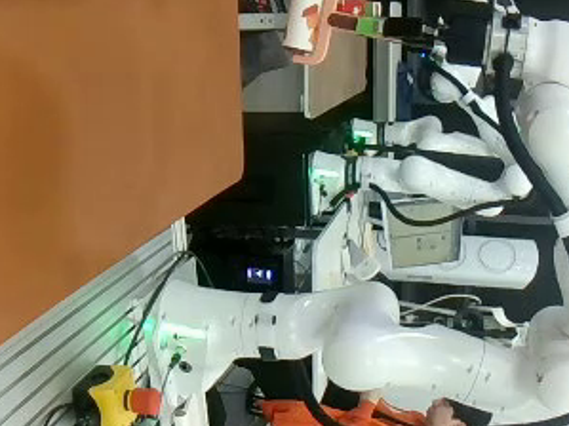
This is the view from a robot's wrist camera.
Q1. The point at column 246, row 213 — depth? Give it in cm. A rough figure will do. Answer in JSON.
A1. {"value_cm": 223}

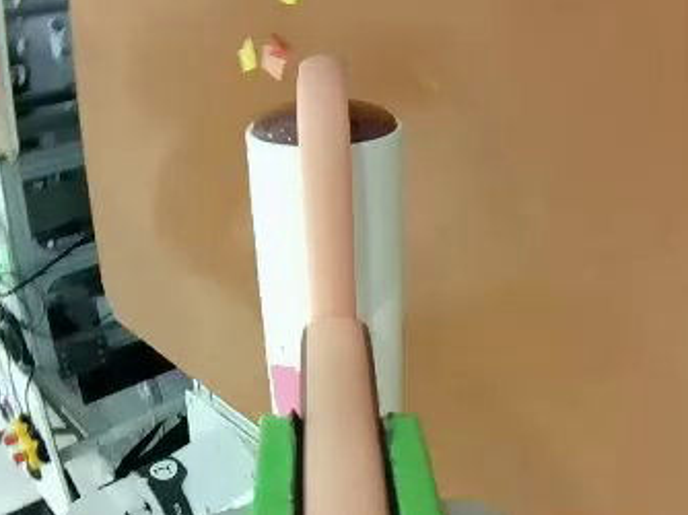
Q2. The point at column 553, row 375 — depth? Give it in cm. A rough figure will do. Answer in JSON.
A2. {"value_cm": 44}

